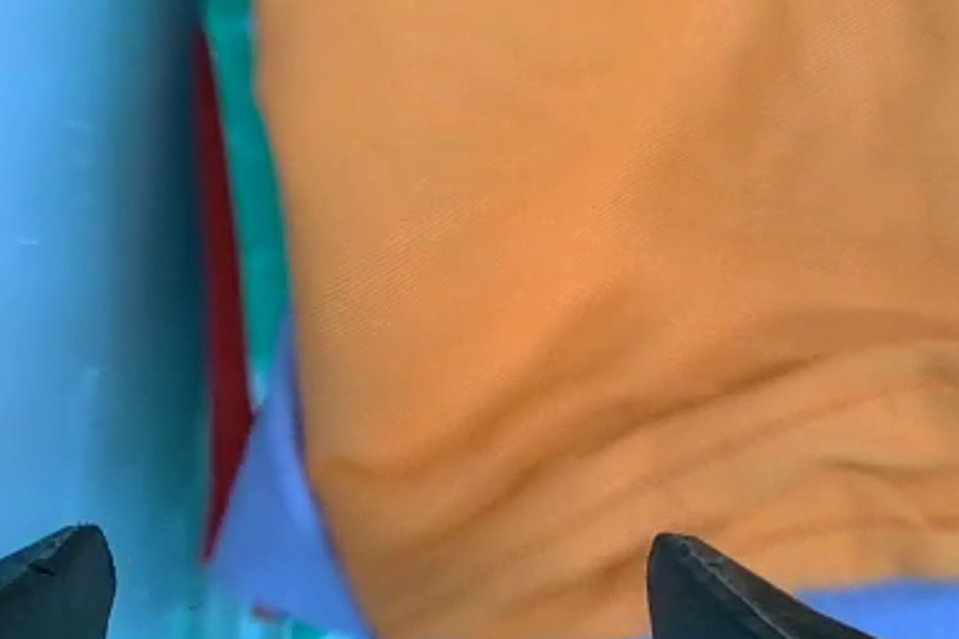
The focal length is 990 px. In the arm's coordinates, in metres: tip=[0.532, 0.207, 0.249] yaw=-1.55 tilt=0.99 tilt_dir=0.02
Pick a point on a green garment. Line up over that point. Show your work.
Green garment: pixel (230, 134)
Going straight down, the gripper lands at: (391, 555)
Error right in the image: about -0.047 m
Error up in the image: about 0.118 m
Image right, in the arm's axes = (cos(yaw), sin(yaw)) = (cos(-1.55), sin(-1.55)) = (0.021, -1.000)
Image up, in the arm's axes = (-sin(yaw), cos(yaw)) = (1.000, 0.021)
Move = error right * image right + error up * image up = -0.047 * (0.021, -1.000) + 0.118 * (1.000, 0.021) = (0.117, 0.049) m
Target = tip + move = (0.532, 0.207) + (0.117, 0.049) = (0.649, 0.256) m
Distance to move = sqrt(0.117^2 + 0.049^2) = 0.127 m
Lined up before moving (within 0.02 m)? 0.127 >= 0.02, so no
